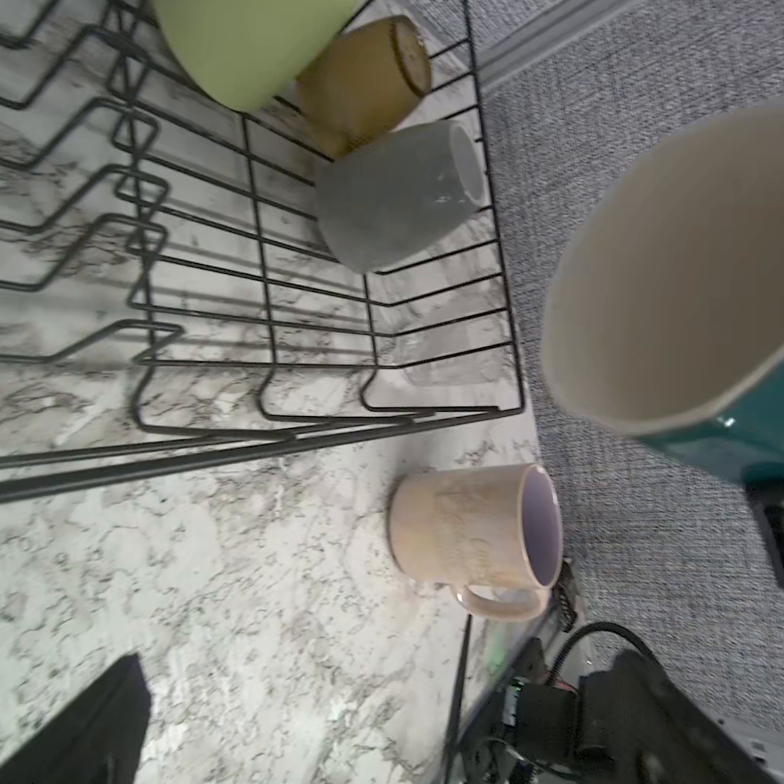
between the amber tumbler and the pale green cup, the one closer to the fingertips is the pale green cup.
Given the location of the amber tumbler seen at x=364, y=81, the move that brings the grey mug seen at x=399, y=196 there in camera terms is 0.023 m left, 0.077 m up and 0.009 m forward.
